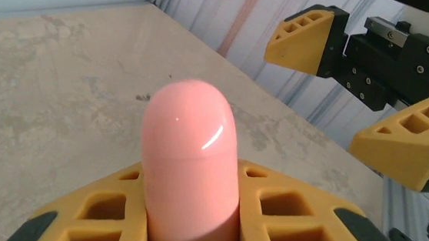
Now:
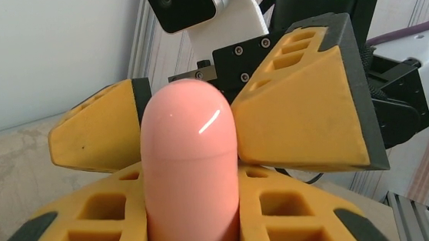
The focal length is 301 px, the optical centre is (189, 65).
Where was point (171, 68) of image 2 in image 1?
out of view
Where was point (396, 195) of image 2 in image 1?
hidden
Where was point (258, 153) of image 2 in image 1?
moved
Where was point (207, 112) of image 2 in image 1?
moved
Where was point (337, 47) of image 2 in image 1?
moved
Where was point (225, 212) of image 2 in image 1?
moved
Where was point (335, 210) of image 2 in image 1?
on the gripper
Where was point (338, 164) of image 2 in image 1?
moved
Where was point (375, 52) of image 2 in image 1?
out of view
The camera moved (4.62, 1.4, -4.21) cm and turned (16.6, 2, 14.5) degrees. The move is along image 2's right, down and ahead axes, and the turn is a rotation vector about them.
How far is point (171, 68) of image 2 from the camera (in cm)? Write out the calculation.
In image 1: out of view, so can't triangulate
Depth by eye ~ 90.7 cm
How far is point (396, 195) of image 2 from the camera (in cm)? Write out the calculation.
In image 1: hidden, so can't triangulate
Depth by eye ~ 65.8 cm
